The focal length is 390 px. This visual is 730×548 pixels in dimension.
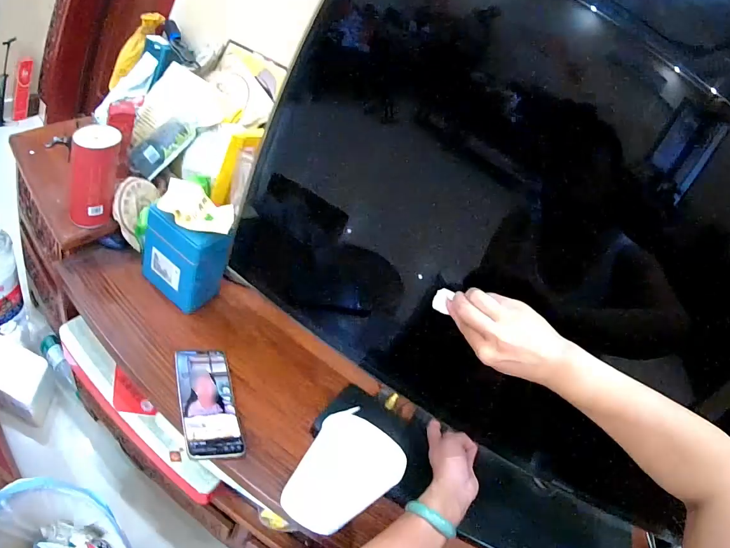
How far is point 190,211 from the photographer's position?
50.6cm

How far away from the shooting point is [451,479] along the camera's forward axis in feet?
1.314

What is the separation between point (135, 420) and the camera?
47.3cm

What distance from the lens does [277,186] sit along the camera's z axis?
1473mm

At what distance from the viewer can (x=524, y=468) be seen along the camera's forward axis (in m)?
0.517

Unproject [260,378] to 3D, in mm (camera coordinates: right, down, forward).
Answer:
(-153, 148, 538)

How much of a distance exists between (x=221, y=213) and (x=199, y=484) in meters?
0.384

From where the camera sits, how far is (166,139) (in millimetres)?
656

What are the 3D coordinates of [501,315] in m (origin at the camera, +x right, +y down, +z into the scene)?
(0.131, 0.040, 0.359)

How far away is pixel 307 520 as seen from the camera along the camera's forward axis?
15.09 inches

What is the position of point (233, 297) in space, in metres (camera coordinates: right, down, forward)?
(-0.226, 0.040, 0.645)

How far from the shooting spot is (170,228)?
50.5 centimetres

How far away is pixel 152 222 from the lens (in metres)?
0.516
